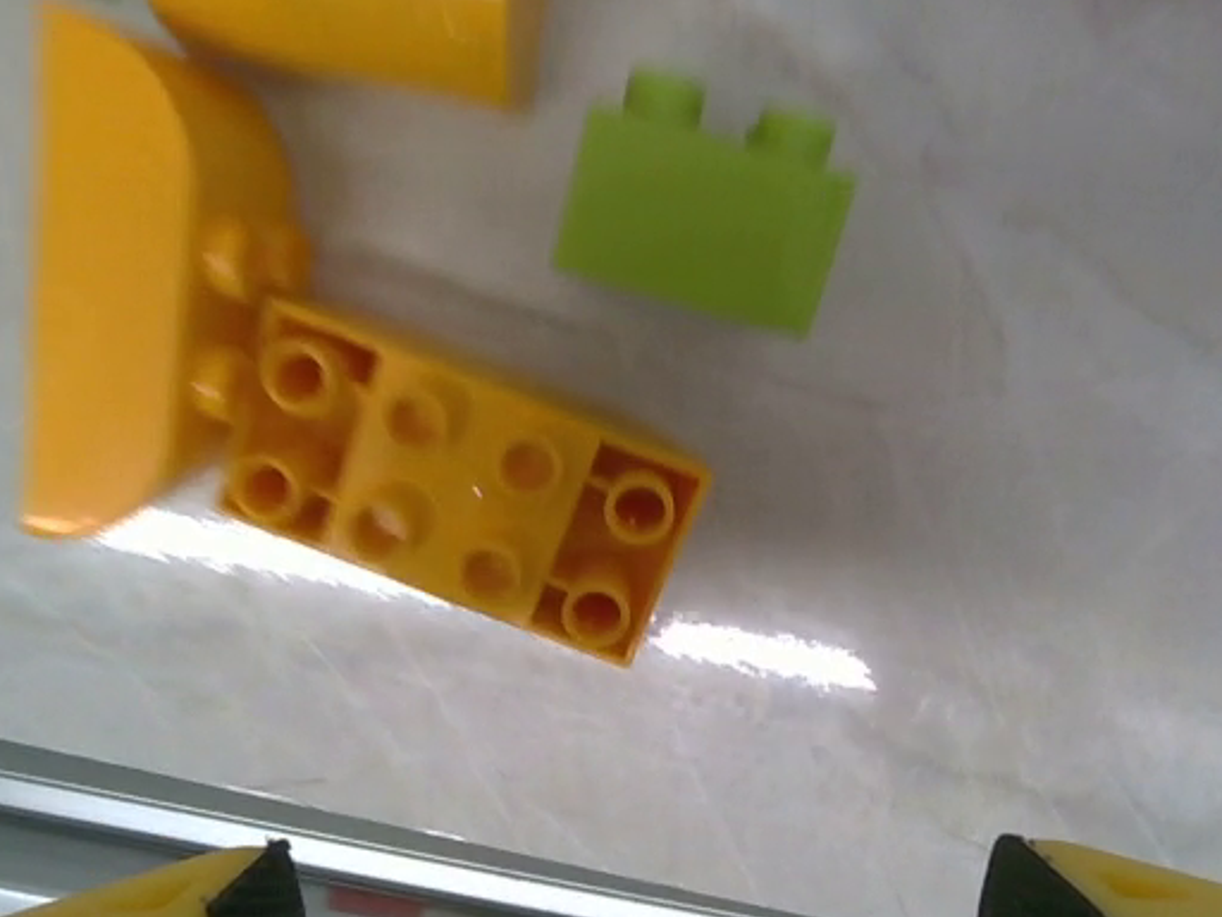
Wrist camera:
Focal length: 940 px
Tell me the width of the green brick @ column 707, row 223 in the real world. In centimetres, please. A rough figure will do. Leave out the unit.

2

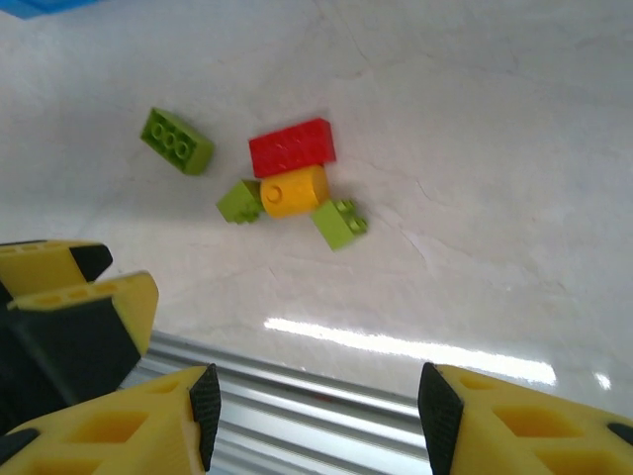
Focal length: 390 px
Tell me the width of the studded yellow block @ column 295, row 192 in the real world. In centimetres, please. A rough figure will do. Leave out the unit.

3

